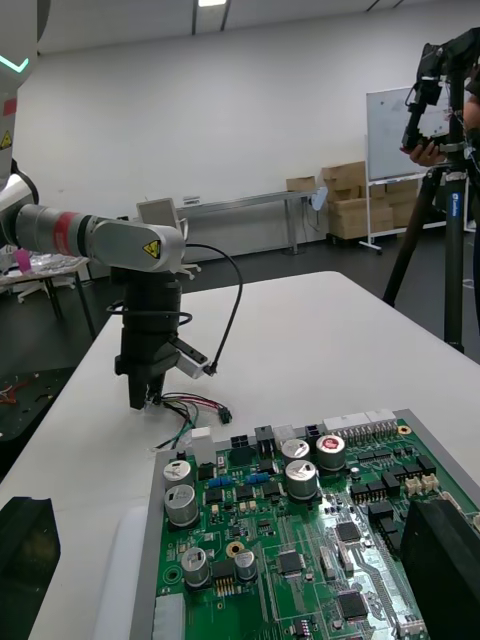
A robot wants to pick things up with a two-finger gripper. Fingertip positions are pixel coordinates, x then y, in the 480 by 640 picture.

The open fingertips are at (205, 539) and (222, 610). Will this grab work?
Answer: Yes

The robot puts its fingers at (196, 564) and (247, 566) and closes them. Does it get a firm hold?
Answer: No

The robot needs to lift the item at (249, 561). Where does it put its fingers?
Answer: [[165, 570], [278, 570]]

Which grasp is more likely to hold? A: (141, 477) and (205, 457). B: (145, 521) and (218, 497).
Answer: B

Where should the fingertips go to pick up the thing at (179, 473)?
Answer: [[147, 507], [213, 488]]

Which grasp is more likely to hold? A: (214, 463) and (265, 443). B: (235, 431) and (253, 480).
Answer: B

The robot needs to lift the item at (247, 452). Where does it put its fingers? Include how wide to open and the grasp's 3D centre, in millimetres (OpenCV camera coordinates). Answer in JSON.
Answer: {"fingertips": [[234, 434], [251, 476]], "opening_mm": 46, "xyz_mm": [5, 91, 269]}

